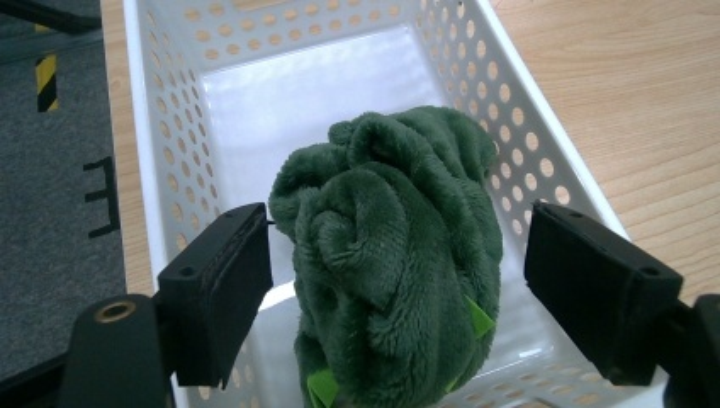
Compute the depth of the white basket @ (170, 170) in camera coordinates. Use a full sentence.

The camera is separated from the white basket @ (170, 170) by 16.2 cm.

How much is the distance from the white basket @ (170, 170) to the green plush cloth @ (394, 255)? Use a full sentence.

distance from the white basket @ (170, 170) to the green plush cloth @ (394, 255) is roughly 11.1 cm

What is the depth value of the green plush cloth @ (394, 255)? Use a full sentence.

Looking through the camera, the green plush cloth @ (394, 255) is about 11.1 cm away.

how far away is pixel (50, 85) from the camera in this shot
Use a full sentence.

Pixel (50, 85) sits 96.7 cm from the camera.

